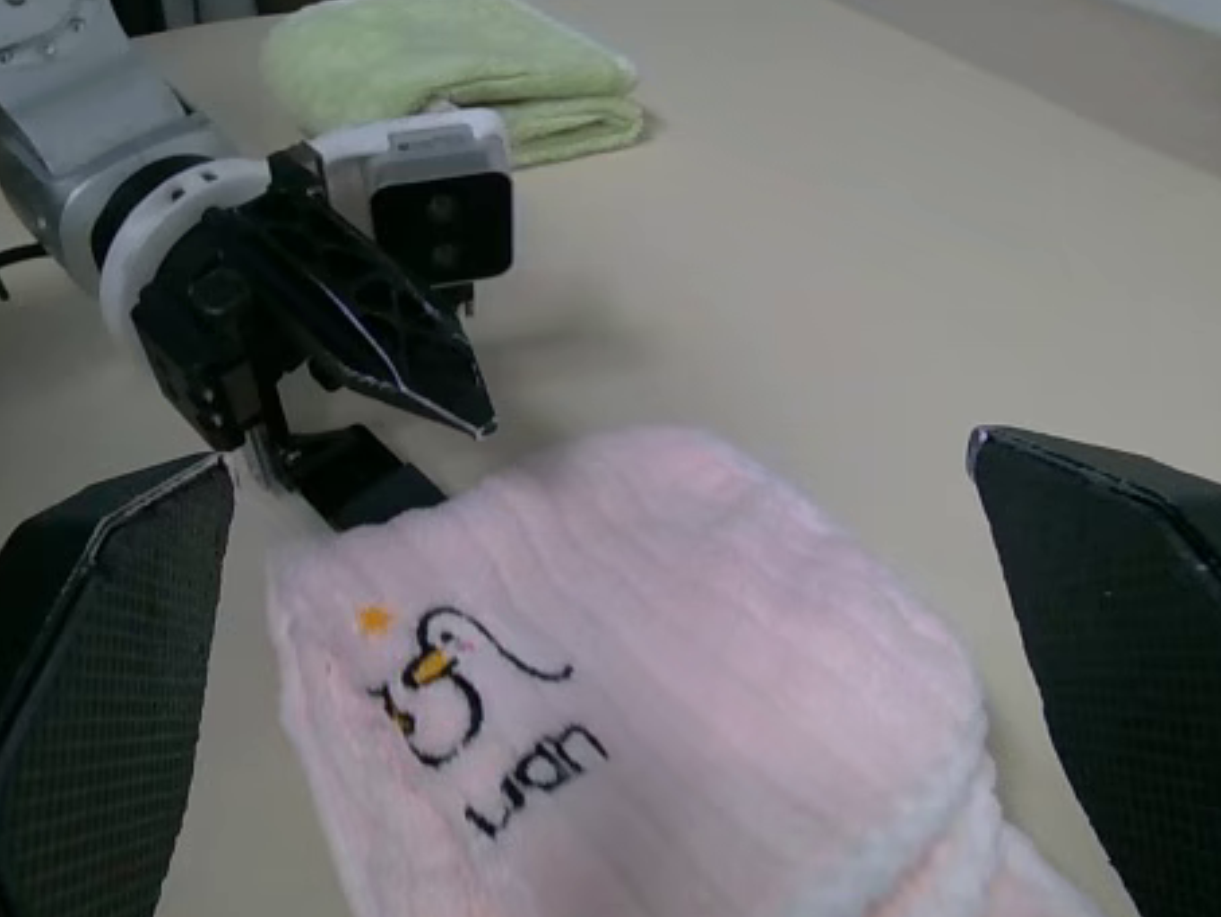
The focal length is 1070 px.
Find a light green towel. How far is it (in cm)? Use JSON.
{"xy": [369, 57], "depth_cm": 47.4}
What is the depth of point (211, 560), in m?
0.09
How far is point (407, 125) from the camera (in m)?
0.27
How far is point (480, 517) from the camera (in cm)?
29.1
